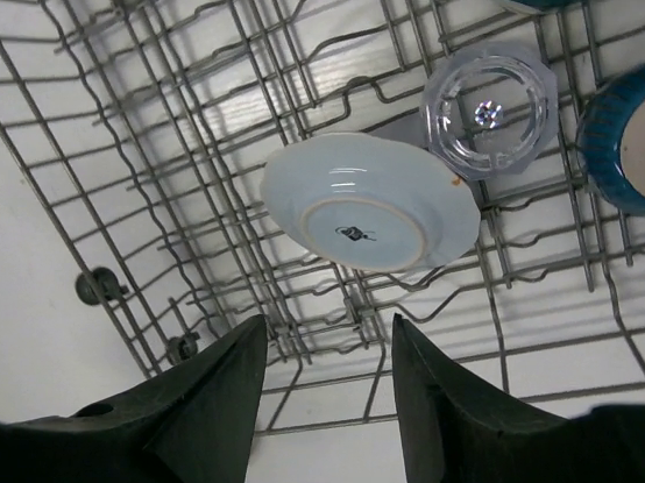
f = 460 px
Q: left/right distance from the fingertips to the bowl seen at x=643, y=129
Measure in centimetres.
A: right by 15.7 centimetres
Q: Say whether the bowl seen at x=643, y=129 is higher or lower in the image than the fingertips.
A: higher
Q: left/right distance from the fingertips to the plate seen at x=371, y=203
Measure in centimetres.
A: right by 2.1 centimetres
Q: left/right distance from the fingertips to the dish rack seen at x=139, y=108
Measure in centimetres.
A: left by 16.3 centimetres
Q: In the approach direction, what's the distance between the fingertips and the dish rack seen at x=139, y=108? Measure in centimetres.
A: 25.6 centimetres
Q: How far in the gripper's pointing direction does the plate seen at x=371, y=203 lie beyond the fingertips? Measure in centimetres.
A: 12.2 centimetres
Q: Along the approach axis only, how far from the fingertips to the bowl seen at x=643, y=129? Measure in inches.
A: 4.8 inches
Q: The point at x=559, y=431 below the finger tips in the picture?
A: yes
